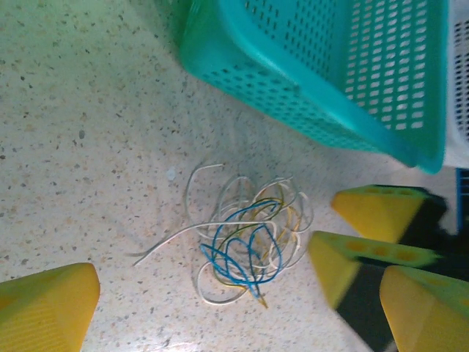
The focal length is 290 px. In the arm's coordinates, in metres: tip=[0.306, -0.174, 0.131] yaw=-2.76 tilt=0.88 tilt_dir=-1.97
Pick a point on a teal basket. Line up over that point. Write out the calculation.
Teal basket: pixel (349, 71)
Going straight down, the gripper lands at: (121, 243)
Error right in the image ≈ 0.240 m
Error up in the image ≈ 0.180 m
Image right, in the arm's axes = (cos(yaw), sin(yaw)) = (cos(-2.76), sin(-2.76)) = (-0.928, -0.372)
Image up, in the arm's axes = (-sin(yaw), cos(yaw)) = (0.372, -0.928)
Move = error right × image right + error up × image up = 0.240 × (-0.928, -0.372) + 0.180 × (0.372, -0.928) = (-0.156, -0.256) m
Goal = tip + move = (0.306, -0.174) + (-0.156, -0.256) = (0.150, -0.430) m
Length of the move = √((-0.156)² + (-0.256)²) = 0.300 m
Lined up to begin with (within 0.02 m)? 0.300 ≥ 0.02, so no
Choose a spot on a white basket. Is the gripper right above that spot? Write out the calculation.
White basket: pixel (459, 133)
Going straight down, the gripper lands at: (121, 243)
Error right in the image ≈ 0.298 m
Error up in the image ≈ 0.098 m
Image right, in the arm's axes = (cos(yaw), sin(yaw)) = (cos(-2.76), sin(-2.76)) = (-0.928, -0.372)
Image up, in the arm's axes = (-sin(yaw), cos(yaw)) = (0.372, -0.928)
Move = error right × image right + error up × image up = 0.298 × (-0.928, -0.372) + 0.098 × (0.372, -0.928) = (-0.240, -0.202) m
Goal = tip + move = (0.306, -0.174) + (-0.240, -0.202) = (0.066, -0.376) m
Length of the move = √((-0.240)² + (-0.202)²) = 0.314 m
Lined up (within 0.02 m)? 0.314 ≥ 0.02, so no
